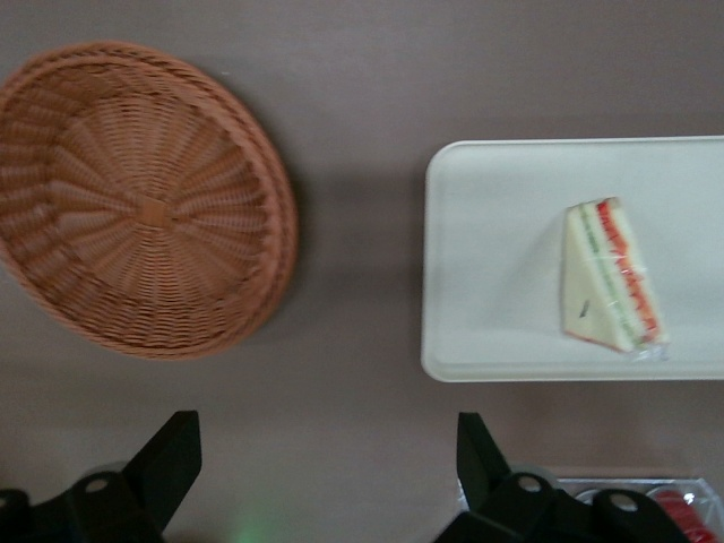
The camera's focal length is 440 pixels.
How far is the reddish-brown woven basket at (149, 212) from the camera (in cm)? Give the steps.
Actual span ≈ 28.6 cm
Edge pixels: (148, 49), (148, 356)
Span in pixels = 356 − 49 = 307 px
Depth = focal length × actual span ÷ span in pixels = 440 × 28.6 ÷ 307 = 41.0 cm
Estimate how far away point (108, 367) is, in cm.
52.5
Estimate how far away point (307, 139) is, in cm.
41.8
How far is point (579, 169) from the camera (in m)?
0.420
